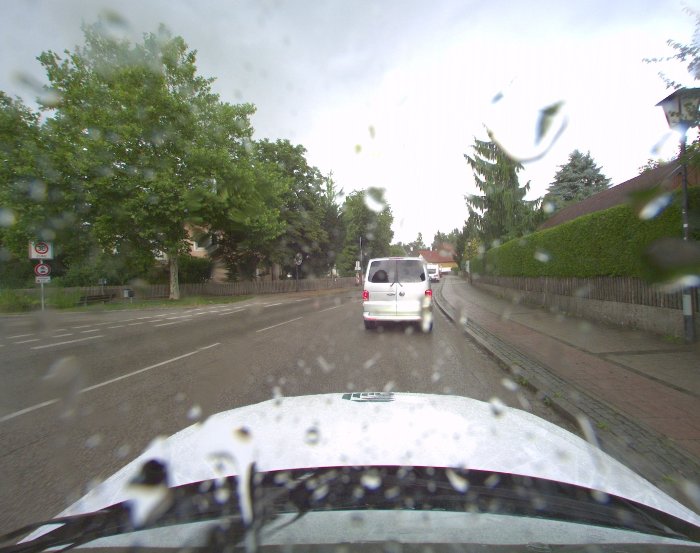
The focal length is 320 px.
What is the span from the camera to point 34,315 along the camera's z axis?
50.5 feet

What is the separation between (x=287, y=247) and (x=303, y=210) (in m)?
3.62

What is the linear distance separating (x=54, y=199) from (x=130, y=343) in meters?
11.8

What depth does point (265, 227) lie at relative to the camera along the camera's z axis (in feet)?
56.4

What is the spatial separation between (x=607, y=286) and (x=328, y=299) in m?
13.8

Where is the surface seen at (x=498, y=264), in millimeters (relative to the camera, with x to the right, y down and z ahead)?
(7621, -641, 15945)

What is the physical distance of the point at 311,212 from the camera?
23325 millimetres

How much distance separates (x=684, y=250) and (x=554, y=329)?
2625 millimetres

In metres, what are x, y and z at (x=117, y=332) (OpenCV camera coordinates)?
(-6.66, 1.57, 9.47)

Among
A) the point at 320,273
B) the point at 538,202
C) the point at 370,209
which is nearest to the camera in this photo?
the point at 538,202

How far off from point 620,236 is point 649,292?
50.0 inches

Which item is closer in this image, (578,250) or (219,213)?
(578,250)

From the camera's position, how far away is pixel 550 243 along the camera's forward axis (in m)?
9.92

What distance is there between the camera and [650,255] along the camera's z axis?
19.0 feet

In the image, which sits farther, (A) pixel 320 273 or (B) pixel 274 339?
(A) pixel 320 273

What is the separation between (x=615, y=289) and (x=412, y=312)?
4612 mm

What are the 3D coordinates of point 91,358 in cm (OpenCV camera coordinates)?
(-491, 154, 633)

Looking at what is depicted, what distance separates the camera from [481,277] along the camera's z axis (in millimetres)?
22225

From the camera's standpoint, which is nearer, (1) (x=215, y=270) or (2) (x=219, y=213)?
(2) (x=219, y=213)

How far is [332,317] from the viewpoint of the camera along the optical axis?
11.3 meters

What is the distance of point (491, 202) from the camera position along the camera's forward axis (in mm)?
19645

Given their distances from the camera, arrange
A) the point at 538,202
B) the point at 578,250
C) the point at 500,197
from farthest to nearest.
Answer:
the point at 538,202 > the point at 500,197 > the point at 578,250

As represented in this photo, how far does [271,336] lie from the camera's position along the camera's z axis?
814cm
